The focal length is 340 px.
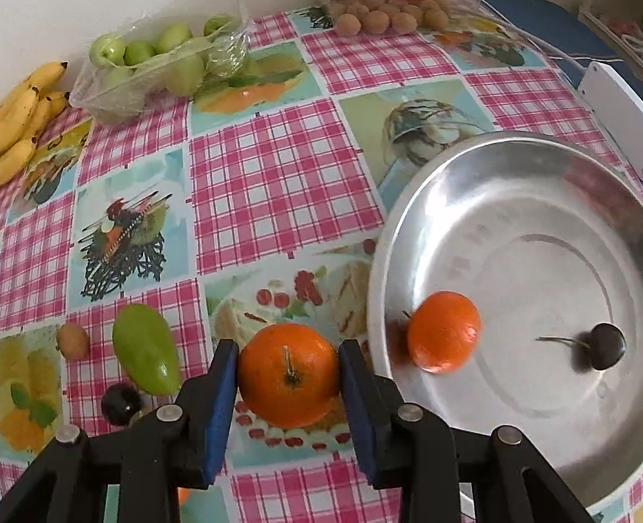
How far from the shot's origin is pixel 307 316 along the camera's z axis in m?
0.187

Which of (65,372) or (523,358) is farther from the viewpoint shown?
(65,372)

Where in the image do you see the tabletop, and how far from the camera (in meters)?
[276,169], 0.228 meters

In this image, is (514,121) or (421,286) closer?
(421,286)

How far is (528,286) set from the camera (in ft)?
0.588

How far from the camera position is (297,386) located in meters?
0.102

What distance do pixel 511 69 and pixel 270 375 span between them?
0.329 metres

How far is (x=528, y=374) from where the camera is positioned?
16.0 centimetres

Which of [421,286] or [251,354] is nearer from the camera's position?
[251,354]

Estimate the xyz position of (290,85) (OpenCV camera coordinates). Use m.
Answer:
(-0.023, -0.149, 0.259)

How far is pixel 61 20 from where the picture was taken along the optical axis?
0.774 ft

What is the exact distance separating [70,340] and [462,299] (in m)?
0.232

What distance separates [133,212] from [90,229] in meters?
0.045

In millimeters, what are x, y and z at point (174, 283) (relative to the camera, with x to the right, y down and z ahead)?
(-94, 14, 203)

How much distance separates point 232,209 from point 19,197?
0.282 meters

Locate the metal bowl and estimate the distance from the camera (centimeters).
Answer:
[564,169], 18.3 centimeters

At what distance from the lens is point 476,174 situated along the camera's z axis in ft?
0.623

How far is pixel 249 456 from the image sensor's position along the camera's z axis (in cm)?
15.9

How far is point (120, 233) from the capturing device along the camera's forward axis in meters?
0.225

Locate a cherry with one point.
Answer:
(606, 345)
